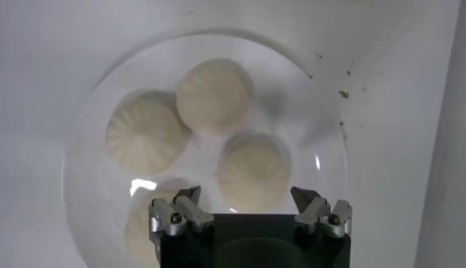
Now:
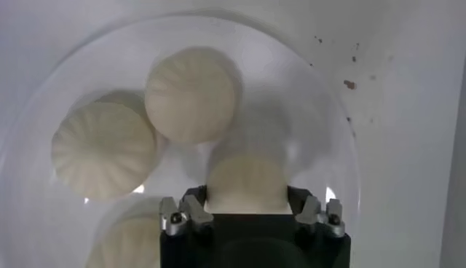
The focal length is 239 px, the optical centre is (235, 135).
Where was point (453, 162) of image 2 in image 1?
[432, 165]
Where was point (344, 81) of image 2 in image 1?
[339, 91]
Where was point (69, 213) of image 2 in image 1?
[113, 184]
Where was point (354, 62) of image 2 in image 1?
[349, 75]
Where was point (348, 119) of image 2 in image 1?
[341, 123]
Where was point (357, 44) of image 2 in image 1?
[352, 60]
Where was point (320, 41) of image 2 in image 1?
[320, 57]
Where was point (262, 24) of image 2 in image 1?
[272, 41]
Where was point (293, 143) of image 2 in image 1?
[293, 140]
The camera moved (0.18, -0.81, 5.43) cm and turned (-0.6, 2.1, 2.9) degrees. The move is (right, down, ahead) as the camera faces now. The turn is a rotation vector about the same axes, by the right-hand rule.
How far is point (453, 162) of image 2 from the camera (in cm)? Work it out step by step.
Same point in image 1: (432, 165)
Lens distortion: small
With the camera's turn undone = (432, 165) rotated by (0.6, -2.1, -2.9) degrees = (419, 152)
Parallax in x = 419 - 453 = -34 px
Pixels from centre = 419 - 235 = 184 px
Depth = (focal length * move right - pixels from centre * move ahead) / parallax = (239 * 0.18 - 184 * 5.43) / (-34) = (43.02 - 999.12) / (-34) = -956.1 / (-34) = 28.1 cm
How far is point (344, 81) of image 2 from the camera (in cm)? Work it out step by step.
Same point in image 1: (339, 91)
Lens distortion: small
With the camera's turn undone = (339, 91) rotated by (0.6, -2.1, -2.9) degrees = (327, 84)
Parallax in x = 327 - 344 = -17 px
Pixels from centre = 327 - 235 = 92 px
Depth = (focal length * move right - pixels from centre * move ahead) / parallax = (239 * 0.18 - 92 * 5.43) / (-17) = (43.02 - 499.56) / (-17) = -456.54 / (-17) = 26.9 cm
